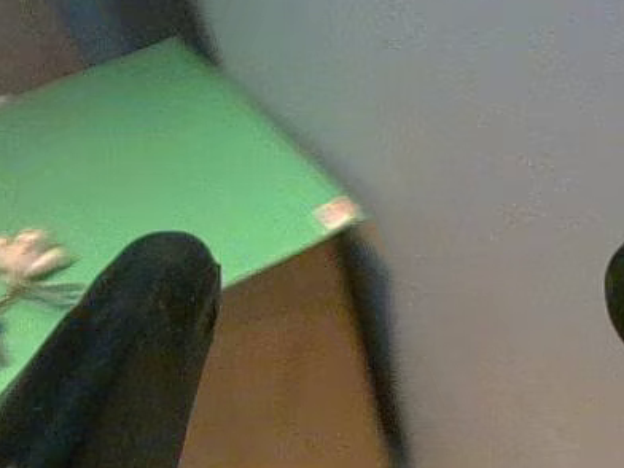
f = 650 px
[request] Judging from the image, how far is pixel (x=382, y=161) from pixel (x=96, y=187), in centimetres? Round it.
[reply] 25 centimetres
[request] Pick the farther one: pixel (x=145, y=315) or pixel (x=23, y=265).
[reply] pixel (x=23, y=265)
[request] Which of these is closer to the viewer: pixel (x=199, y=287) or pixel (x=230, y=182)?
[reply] pixel (x=199, y=287)
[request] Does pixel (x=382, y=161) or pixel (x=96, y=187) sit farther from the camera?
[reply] pixel (x=96, y=187)
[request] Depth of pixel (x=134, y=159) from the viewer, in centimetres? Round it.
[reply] 57 centimetres
